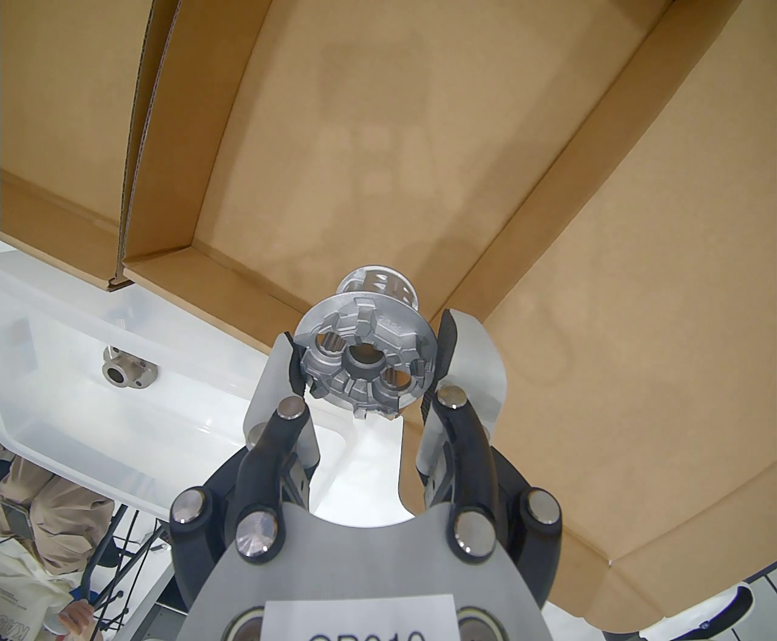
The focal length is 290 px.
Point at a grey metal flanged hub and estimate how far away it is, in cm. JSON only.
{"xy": [371, 350], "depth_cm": 11.3}
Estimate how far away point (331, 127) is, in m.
0.192
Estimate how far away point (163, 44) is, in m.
0.123
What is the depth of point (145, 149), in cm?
14.4
